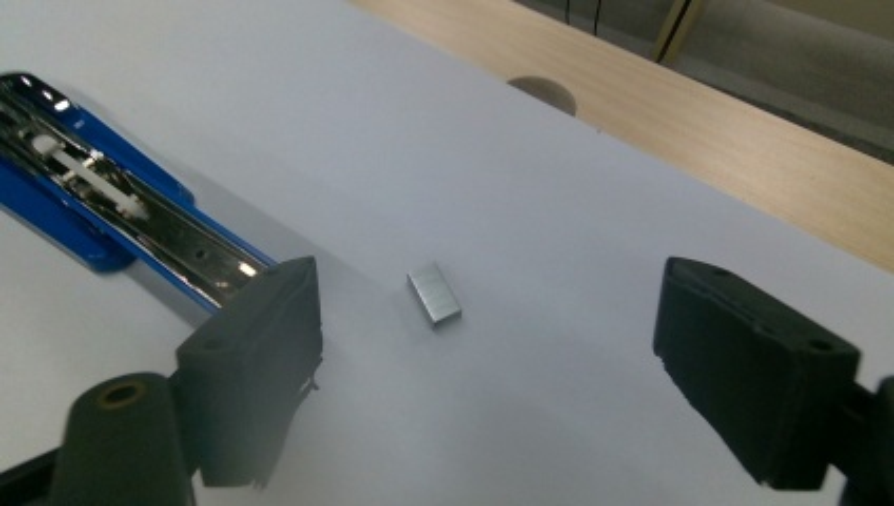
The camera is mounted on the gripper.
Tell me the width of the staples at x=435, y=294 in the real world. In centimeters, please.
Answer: 1.3 centimeters
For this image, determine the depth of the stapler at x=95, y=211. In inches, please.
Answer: 6.5 inches
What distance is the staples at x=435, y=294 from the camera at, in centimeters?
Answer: 18.0 centimeters
